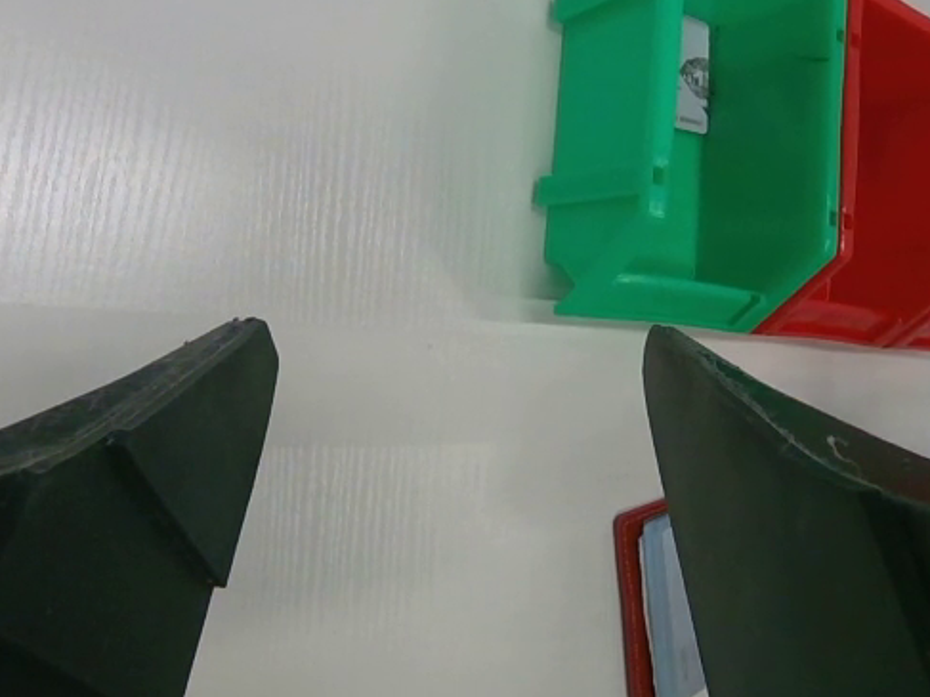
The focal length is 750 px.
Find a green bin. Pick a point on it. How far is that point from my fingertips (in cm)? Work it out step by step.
Where the fingertips would meet: at (454, 333), depth ≈ 15.0 cm
Green bin: at (757, 197), depth ≈ 37.5 cm
Forward = object depth - fingertip depth = 37.5 - 15.0 = 22.5 cm
Right of the fingertips ≈ 14.5 cm
Down from the fingertips ≈ -4.3 cm
Straight-line distance = sqrt(forward^2 + right^2 + down^2) = sqrt(22.5^2 + 14.5^2 + (-4.3)^2) = 27.1 cm
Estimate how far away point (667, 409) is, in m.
0.127
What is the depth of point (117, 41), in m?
0.261
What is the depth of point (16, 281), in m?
0.243
